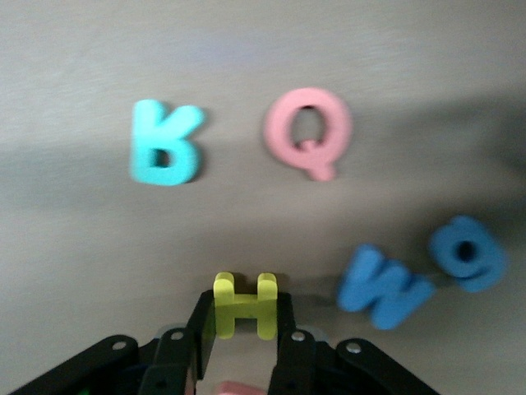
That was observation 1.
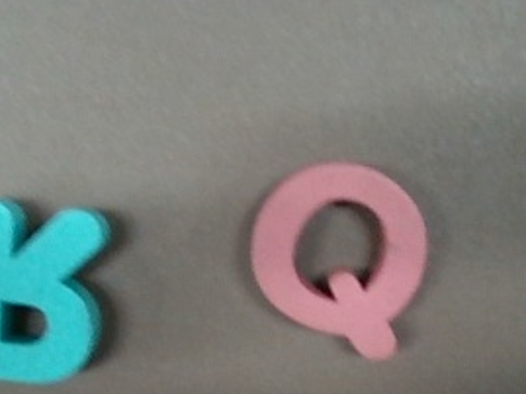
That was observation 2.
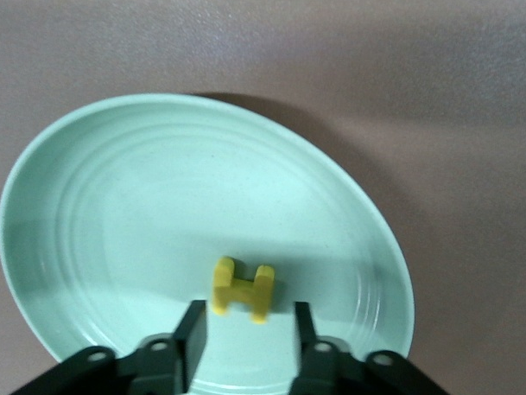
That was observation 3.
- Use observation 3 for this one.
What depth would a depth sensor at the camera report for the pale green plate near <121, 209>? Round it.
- around 17 cm
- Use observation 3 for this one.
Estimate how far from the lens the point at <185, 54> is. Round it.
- around 14 cm
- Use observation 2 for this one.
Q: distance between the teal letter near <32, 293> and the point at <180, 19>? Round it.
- around 6 cm
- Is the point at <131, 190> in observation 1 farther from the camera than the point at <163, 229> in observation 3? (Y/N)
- N
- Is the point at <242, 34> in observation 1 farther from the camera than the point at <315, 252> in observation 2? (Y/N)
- N
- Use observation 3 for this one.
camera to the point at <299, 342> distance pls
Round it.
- around 13 cm
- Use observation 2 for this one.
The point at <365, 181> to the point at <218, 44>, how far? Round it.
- around 4 cm
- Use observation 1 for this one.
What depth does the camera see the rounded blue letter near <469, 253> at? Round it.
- around 14 cm
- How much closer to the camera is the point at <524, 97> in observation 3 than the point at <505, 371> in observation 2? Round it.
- 3 cm
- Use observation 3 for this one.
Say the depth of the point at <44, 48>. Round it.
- around 15 cm
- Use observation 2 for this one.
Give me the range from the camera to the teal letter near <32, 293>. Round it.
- around 14 cm
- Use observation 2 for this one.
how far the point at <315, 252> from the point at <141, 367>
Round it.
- around 4 cm
